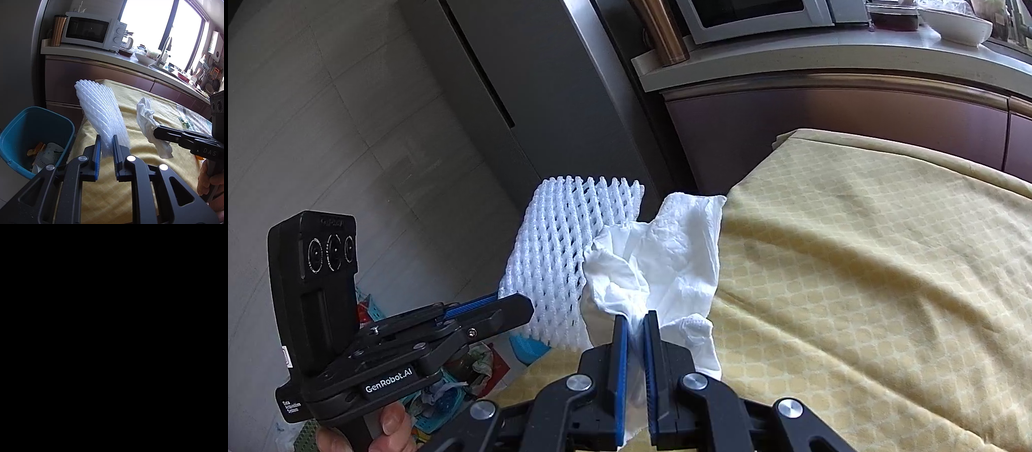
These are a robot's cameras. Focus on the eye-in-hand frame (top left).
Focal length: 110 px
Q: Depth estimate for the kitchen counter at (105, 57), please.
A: The kitchen counter at (105, 57) sits about 0.531 meters away.
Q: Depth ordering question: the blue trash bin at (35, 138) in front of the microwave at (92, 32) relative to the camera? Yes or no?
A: Yes.
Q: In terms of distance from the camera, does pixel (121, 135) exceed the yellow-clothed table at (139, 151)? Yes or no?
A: No.
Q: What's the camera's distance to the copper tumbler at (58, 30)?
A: It's roughly 0.407 meters from the lens.
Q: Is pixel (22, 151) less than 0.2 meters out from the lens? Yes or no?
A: No.
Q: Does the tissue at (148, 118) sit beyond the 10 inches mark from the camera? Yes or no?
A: No.
